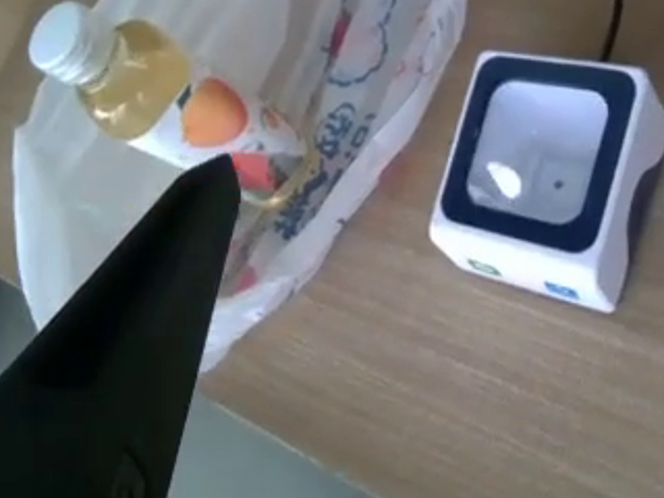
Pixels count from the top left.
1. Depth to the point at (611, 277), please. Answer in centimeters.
31.3 cm
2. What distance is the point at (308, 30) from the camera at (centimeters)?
50.9 cm
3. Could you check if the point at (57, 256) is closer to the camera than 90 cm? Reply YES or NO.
YES
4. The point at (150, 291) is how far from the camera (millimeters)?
92 mm
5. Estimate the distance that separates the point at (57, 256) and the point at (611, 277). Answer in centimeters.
30.6 cm
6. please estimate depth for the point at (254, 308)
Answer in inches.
16.9 in
